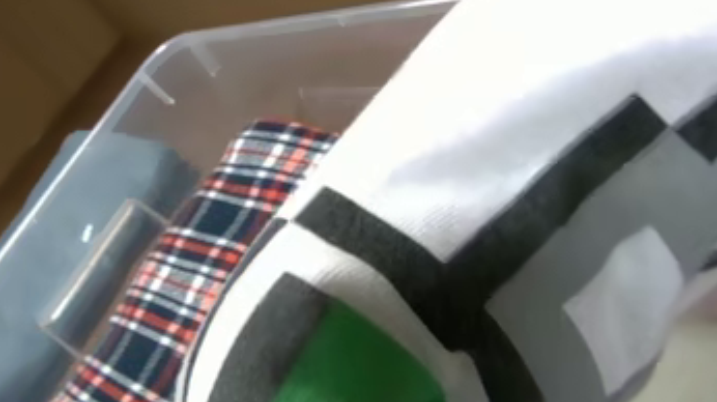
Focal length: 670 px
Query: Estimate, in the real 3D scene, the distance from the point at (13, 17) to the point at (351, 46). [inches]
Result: Somewhere around 26.1 in.
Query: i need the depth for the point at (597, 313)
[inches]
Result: Roughly 3.9 in.
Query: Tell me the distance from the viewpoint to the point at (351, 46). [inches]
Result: Close to 11.9 in.
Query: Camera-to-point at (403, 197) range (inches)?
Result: It's 3.6 in away.
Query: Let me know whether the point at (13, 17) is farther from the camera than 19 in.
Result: yep
